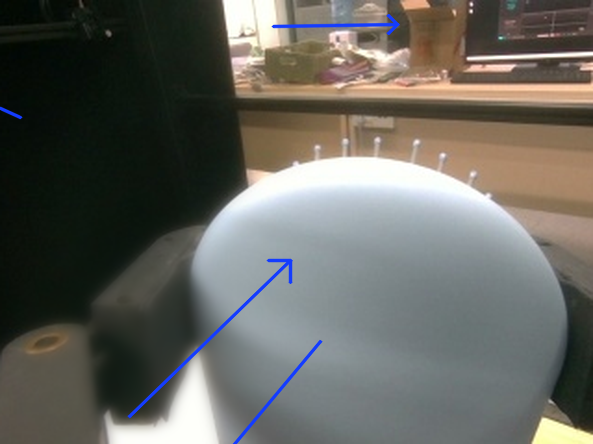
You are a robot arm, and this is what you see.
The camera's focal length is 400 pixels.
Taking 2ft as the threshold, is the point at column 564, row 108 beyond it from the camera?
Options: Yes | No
Yes

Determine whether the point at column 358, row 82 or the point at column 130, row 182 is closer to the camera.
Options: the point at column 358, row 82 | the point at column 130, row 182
the point at column 130, row 182

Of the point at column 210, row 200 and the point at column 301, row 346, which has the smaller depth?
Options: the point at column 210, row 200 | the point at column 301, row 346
the point at column 301, row 346

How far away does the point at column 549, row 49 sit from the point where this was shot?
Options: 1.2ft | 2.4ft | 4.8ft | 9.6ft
4.8ft

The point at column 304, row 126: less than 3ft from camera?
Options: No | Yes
No

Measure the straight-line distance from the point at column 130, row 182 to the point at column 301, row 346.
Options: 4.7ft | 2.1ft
4.7ft

